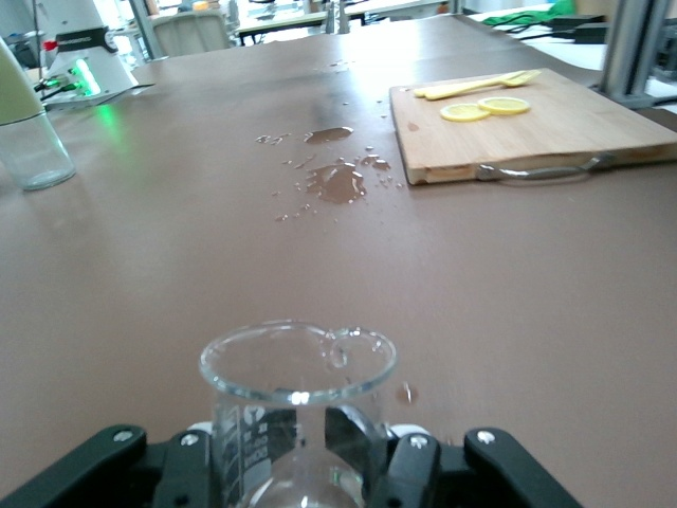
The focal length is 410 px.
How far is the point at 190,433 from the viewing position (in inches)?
4.50

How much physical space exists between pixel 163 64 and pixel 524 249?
1.58 metres

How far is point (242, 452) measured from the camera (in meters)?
0.11

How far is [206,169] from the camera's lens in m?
0.50

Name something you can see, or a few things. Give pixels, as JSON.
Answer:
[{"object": "glass cup", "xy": [296, 385]}]

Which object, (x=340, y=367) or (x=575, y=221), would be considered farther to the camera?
(x=575, y=221)

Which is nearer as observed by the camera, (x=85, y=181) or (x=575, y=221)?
(x=575, y=221)

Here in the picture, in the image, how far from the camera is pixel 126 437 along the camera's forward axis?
0.330 feet

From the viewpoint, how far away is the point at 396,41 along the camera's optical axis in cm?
115.9

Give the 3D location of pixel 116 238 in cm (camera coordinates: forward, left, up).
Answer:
(38.0, 21.0, 1.6)

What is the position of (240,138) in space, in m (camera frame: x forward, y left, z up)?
(0.592, 0.146, 0.171)

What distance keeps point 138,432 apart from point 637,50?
60.1 cm

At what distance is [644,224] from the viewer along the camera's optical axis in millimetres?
286

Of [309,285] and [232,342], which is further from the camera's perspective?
[309,285]

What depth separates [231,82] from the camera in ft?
3.22

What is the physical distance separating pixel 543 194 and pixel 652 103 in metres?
0.27

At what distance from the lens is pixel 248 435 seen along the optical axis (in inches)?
4.49

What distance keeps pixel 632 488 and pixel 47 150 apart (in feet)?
2.15
